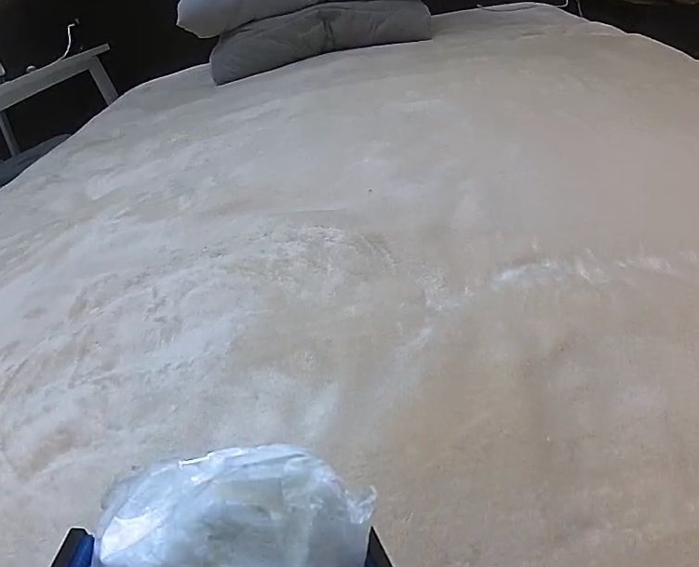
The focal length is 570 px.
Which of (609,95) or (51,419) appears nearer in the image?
(51,419)

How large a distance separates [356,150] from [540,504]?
460 mm

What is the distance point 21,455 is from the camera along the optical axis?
0.288 metres

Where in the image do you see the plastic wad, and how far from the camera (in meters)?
(222, 558), 0.093 meters

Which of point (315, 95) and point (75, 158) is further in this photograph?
point (75, 158)

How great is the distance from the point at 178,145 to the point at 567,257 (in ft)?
2.247

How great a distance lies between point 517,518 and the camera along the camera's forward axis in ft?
0.694

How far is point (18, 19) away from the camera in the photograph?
1729 millimetres

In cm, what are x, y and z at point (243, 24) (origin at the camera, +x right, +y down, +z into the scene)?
(-24.5, -71.6, 143.4)

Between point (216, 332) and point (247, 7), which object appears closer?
point (216, 332)

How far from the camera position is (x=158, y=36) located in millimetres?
1818

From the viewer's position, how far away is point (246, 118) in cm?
89.7

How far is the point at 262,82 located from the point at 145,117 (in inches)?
12.04

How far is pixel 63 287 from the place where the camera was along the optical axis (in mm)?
479

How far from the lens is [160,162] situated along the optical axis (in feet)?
2.588

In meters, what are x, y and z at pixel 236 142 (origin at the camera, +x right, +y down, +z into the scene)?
(-0.144, -0.194, 0.753)

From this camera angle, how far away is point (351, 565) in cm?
10.0

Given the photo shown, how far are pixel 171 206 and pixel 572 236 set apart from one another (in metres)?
0.394
